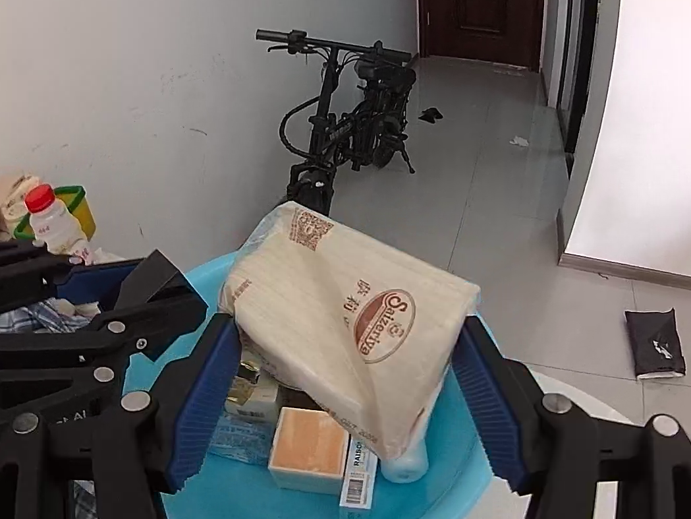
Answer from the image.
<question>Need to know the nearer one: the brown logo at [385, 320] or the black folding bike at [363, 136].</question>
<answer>brown logo</answer>
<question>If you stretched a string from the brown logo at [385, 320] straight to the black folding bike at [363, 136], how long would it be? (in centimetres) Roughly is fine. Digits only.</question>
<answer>167</answer>
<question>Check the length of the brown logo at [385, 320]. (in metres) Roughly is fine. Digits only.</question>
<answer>0.02</answer>
